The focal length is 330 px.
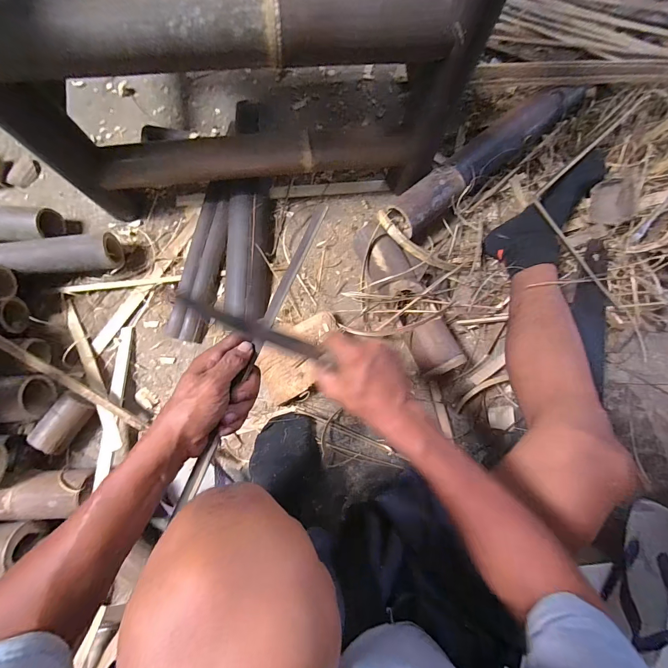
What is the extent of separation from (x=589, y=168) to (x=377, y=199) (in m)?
0.365

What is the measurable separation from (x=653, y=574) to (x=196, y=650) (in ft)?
2.293

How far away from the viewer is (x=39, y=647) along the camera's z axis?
232mm

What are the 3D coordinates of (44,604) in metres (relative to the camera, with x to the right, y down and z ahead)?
(-0.227, 0.211, 0.257)

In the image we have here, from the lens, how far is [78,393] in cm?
54.0

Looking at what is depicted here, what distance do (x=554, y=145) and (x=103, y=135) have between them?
36.38 inches

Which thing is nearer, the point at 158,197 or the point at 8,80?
the point at 8,80

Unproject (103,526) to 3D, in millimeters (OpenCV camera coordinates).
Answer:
(-196, 164, 280)

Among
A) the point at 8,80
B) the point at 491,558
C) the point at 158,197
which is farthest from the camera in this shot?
the point at 158,197

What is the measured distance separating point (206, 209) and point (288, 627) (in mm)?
664

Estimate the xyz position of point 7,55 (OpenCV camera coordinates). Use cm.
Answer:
(-38.8, -33.1, 39.1)

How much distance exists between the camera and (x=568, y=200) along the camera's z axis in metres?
0.584

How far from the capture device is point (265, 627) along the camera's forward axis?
0.478 ft

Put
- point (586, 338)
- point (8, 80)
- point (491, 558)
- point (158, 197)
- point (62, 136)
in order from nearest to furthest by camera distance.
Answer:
1. point (491, 558)
2. point (8, 80)
3. point (62, 136)
4. point (586, 338)
5. point (158, 197)

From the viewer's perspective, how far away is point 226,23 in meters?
0.345

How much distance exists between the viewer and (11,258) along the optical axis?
0.546m

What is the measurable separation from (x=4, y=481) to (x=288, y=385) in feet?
1.600

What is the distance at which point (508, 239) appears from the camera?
2.029 ft

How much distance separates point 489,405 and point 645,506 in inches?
10.73

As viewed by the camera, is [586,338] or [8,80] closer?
[8,80]

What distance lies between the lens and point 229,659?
138 mm

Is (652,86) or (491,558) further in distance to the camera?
(652,86)

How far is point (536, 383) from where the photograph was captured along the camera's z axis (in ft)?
1.552
